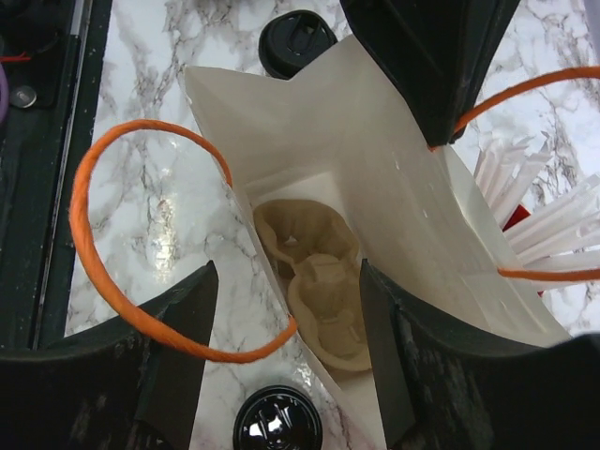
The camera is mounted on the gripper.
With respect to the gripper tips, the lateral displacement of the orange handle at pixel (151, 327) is 2.9 cm to the left.
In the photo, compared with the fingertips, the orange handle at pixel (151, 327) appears lower.
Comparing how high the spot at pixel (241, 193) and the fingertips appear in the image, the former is higher.
